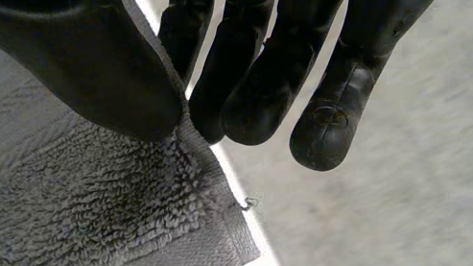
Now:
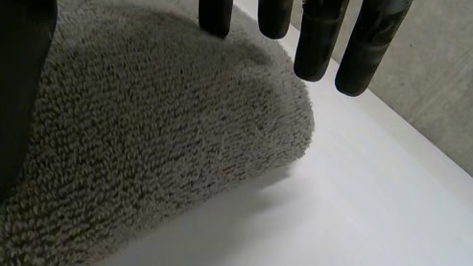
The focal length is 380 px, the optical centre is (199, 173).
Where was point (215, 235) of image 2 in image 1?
out of view
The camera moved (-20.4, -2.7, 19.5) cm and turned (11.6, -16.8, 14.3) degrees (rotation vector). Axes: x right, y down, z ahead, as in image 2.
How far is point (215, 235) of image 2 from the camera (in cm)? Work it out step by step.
In image 1: out of view, so can't triangulate
Depth by eye ≈ 17.9 cm
